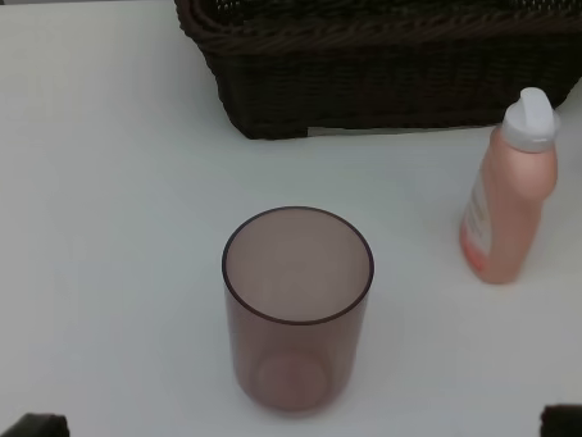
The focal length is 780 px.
Camera-to-point [517, 318] range in centimetres? Roughly is fine. 46
Roughly how far is the mauve cup seen at [299, 305] from point [157, 48] in the actual scene in centimetres? Roughly is fine. 30
What is the depth value of point [85, 294] in centimetres? Roughly is fine. 46
Is point [565, 185] more in the foreground than the mauve cup seen at [299, 305]? (yes/no) no
Checking: how far is point [318, 309] from my camera right now in centimetres? Roughly is fine. 41
How far into the scene is point [394, 3], counting from the camera in centimetres? Roughly is fine. 66
